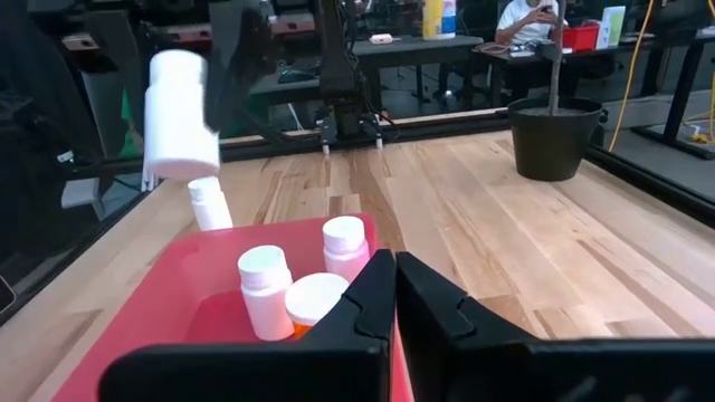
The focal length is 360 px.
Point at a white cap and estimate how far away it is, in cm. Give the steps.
Position in the image: (343, 229)
Endpoints: (323, 233), (364, 233)
Size in the image = 364 - 323 = 41 px
Real size ≈ 3.5 cm
Depth = focal length × real size / size in the image = 360 × 3.5 / 41 = 30.7 cm
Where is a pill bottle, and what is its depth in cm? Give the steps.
Position in the image: (314, 295)
Endpoints: (290, 316), (336, 275)
Size in the image = √((336 - 290)² + (316 - 275)²) = 62 px
Real size ≈ 4.4 cm
Depth = focal length × real size / size in the image = 360 × 4.4 / 62 = 25.5 cm
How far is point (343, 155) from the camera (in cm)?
72.4
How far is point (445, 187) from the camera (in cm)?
54.4
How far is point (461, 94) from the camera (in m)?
3.466
